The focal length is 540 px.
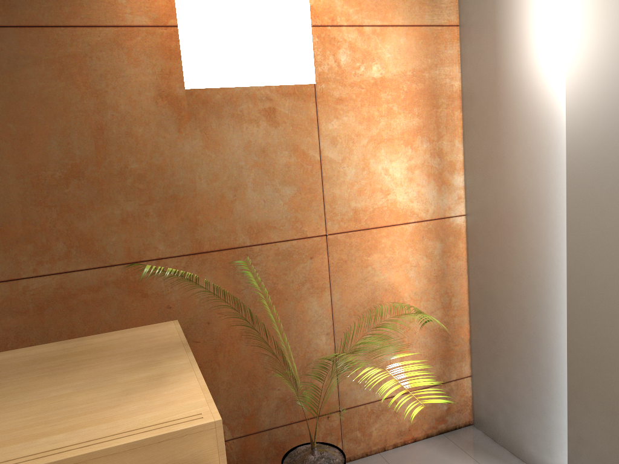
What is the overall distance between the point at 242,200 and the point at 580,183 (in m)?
1.38

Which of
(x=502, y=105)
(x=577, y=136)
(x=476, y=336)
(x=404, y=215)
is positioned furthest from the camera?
(x=476, y=336)

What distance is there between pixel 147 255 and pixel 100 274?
21cm

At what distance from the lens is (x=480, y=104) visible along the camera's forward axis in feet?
8.65

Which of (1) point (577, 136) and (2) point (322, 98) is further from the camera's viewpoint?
(2) point (322, 98)

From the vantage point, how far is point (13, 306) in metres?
2.16

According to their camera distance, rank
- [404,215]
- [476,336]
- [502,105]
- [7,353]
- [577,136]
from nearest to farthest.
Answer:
[577,136] → [7,353] → [502,105] → [404,215] → [476,336]

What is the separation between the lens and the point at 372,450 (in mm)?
2845

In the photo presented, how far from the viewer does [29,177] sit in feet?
6.96

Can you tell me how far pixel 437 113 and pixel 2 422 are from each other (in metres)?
2.26

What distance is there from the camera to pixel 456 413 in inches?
119

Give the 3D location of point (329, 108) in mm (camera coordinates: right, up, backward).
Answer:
(96, 583, -2530)

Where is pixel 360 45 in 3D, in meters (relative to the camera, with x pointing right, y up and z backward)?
(0.24, 0.89, -2.55)

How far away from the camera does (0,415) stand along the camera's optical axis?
1598 mm

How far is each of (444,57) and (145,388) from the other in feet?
6.86

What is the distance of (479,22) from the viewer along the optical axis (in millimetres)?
2566

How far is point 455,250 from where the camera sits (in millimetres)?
2878

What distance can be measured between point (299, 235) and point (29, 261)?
1.15 metres

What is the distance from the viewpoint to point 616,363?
1969mm

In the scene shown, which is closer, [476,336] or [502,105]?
[502,105]

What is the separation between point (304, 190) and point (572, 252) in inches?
46.0

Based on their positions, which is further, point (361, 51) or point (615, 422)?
point (361, 51)

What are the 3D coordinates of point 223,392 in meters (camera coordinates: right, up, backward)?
(-0.40, -0.75, -2.52)
